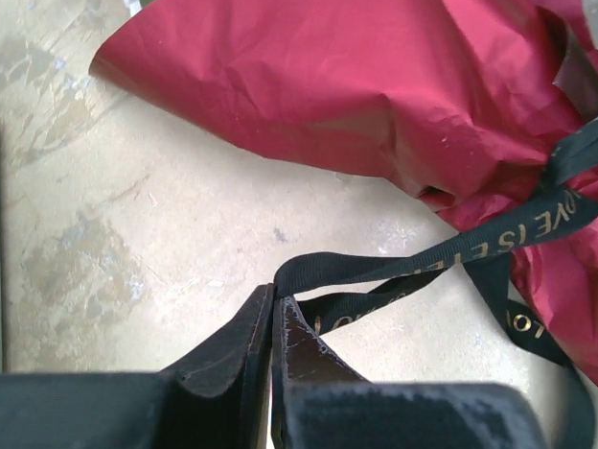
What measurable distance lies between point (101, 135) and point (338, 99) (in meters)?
0.202

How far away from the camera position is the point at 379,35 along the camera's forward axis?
161mm

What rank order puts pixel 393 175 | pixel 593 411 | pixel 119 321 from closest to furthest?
pixel 393 175
pixel 593 411
pixel 119 321

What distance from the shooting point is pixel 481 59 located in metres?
0.175

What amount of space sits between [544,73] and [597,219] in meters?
0.071

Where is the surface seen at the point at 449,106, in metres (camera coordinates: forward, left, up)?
(0.161, -0.059, 0.046)

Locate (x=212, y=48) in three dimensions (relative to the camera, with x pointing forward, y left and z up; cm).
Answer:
(18.7, 3.9, 8.0)

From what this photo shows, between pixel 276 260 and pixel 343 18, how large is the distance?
15.3cm

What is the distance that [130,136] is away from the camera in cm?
29.1

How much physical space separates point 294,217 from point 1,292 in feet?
0.718

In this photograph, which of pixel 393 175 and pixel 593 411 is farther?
pixel 593 411

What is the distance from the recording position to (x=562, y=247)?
0.204 meters

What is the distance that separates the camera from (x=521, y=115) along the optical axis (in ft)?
0.601

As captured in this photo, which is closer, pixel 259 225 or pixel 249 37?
pixel 249 37

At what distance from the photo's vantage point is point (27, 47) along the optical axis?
30.9cm

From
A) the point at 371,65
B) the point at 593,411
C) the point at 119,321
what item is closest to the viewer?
the point at 371,65

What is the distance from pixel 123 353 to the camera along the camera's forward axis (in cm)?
27.8

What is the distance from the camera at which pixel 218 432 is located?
1.89 inches

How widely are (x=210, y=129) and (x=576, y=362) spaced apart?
227mm

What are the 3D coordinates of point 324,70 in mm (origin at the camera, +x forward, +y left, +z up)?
(168, -10, 63)

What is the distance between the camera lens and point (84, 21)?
304 mm

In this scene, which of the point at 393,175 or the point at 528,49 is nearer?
the point at 528,49

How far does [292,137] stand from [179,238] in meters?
0.127
